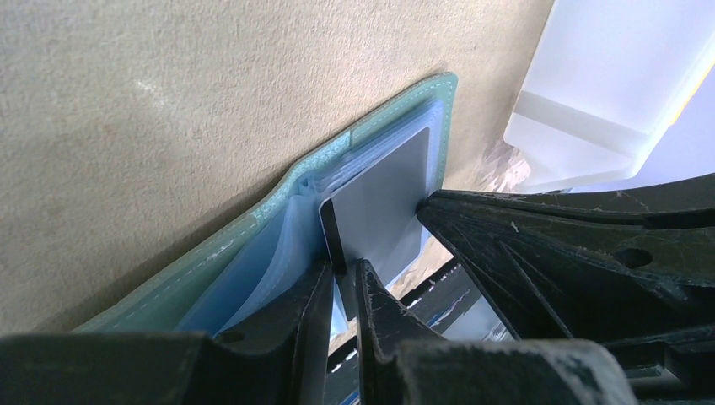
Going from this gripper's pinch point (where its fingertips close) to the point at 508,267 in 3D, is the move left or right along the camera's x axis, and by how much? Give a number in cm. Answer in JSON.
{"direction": "right", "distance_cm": 6.8}

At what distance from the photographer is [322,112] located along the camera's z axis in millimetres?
110

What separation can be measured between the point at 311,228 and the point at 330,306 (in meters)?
0.03

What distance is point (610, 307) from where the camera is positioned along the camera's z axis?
0.426 ft

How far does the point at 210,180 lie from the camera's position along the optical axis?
9.3 centimetres

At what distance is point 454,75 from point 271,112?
0.293ft

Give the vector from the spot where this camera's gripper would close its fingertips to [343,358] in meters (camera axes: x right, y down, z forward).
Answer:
(-0.004, 0.072, 0.079)

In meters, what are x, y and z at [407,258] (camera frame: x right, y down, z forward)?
(0.023, 0.027, 0.188)

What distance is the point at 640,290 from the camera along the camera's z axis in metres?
0.12

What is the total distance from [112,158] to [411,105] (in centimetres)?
10.0

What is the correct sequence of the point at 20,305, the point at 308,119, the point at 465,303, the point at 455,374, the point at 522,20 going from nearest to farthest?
the point at 455,374
the point at 20,305
the point at 308,119
the point at 522,20
the point at 465,303

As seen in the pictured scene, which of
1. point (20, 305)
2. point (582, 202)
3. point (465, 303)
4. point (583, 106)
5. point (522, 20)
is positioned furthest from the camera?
point (465, 303)

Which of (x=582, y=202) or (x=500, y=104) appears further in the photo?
(x=500, y=104)

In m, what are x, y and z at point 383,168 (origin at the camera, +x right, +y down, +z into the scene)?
(0.007, -0.014, 0.134)

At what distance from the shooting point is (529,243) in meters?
0.14

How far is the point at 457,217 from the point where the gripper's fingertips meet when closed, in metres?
0.05

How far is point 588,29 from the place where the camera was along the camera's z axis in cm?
19.0

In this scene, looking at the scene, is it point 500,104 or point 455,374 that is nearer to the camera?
point 455,374

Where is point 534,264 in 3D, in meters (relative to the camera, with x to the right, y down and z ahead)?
(0.067, 0.023, 0.142)

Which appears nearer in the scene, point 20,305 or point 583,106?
point 20,305

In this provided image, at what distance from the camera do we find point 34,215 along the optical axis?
6.8cm

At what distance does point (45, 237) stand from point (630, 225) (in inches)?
6.27

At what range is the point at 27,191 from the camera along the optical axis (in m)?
0.07

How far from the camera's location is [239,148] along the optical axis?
9.5cm

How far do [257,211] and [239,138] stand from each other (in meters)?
0.02

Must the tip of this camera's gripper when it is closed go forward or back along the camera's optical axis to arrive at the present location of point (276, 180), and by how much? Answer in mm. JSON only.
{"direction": "back", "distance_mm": 38}

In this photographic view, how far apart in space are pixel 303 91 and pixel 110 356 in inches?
3.27
